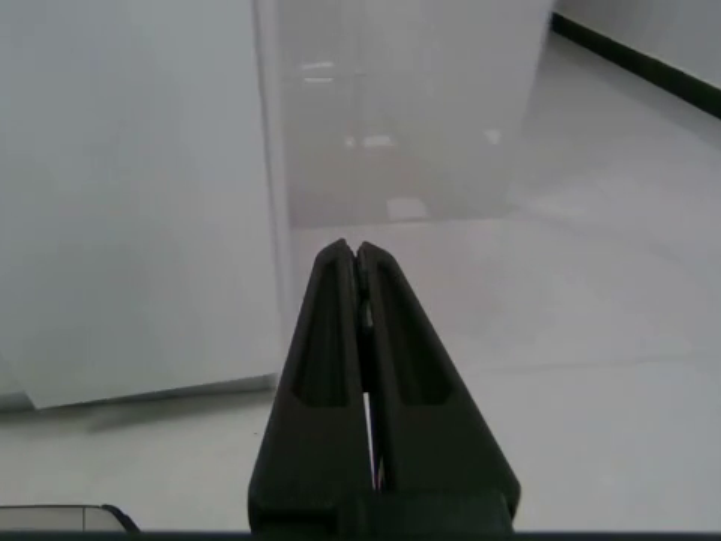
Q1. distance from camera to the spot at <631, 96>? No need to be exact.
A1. 1.74 meters.

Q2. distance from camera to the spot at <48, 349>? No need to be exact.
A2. 0.64 meters.

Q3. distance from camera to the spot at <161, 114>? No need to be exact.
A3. 0.46 meters.

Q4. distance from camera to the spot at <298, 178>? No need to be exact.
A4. 1.17 meters.

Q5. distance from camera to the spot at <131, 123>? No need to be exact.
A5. 0.46 meters.

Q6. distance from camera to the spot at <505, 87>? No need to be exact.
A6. 1.12 meters.

